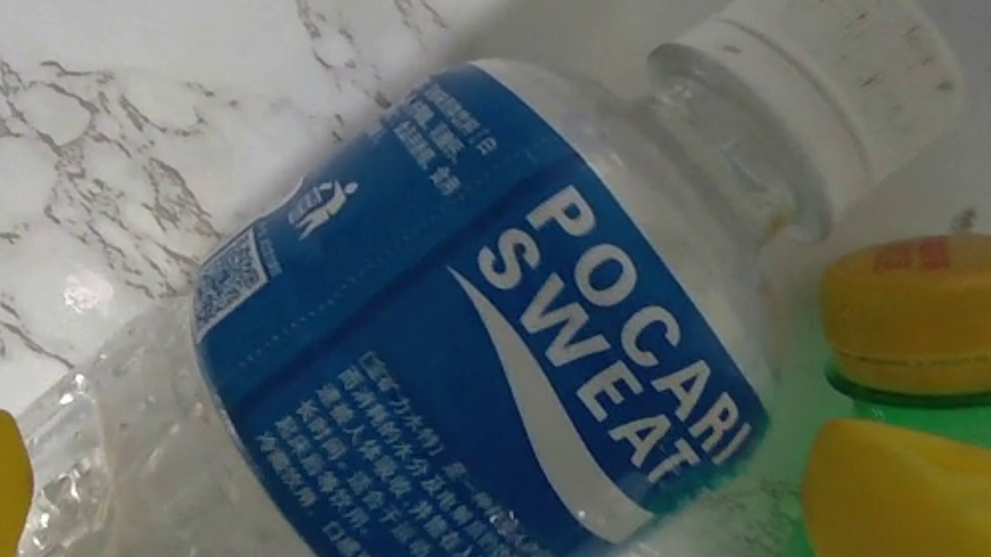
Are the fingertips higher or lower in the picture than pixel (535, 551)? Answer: Higher.
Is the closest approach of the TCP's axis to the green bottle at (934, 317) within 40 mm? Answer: No.
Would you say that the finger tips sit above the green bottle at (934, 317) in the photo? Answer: No.
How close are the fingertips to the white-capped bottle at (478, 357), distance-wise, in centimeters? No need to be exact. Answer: 2 cm.
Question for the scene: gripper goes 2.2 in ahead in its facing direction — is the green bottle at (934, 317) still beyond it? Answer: No.
